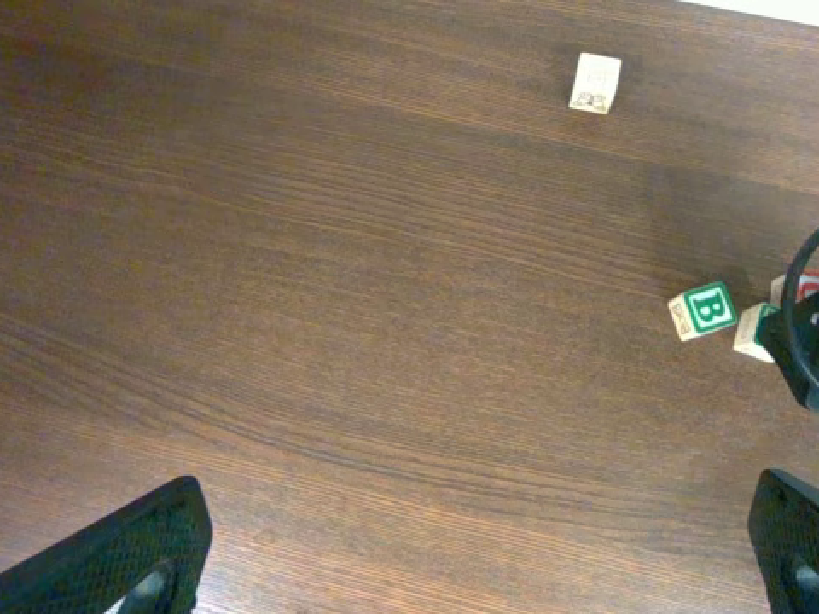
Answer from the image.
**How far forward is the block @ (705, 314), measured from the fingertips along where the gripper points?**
25.8cm

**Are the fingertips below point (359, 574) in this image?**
no

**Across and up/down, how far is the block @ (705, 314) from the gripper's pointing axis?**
14.8cm right, 9.4cm down

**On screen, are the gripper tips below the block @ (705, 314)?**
yes

